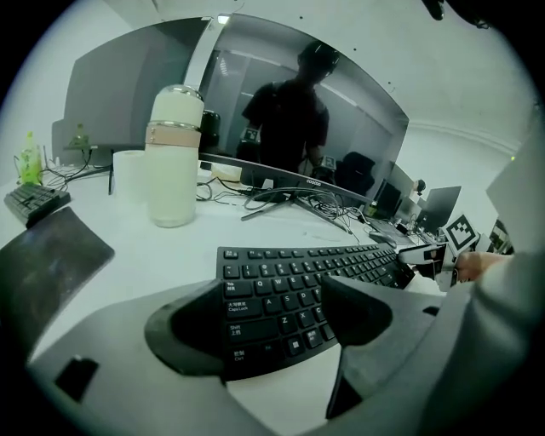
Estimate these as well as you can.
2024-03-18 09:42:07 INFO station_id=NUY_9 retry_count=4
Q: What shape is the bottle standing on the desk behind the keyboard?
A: It is a tall, rounded cylinder.
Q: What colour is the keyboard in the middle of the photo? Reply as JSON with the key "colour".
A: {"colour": "black"}
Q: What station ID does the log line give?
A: NUY_9
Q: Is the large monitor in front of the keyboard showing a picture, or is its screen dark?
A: Its screen is dark, with a person's reflection visible in it.
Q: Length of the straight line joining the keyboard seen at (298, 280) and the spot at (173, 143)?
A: roughly 22.4 centimetres
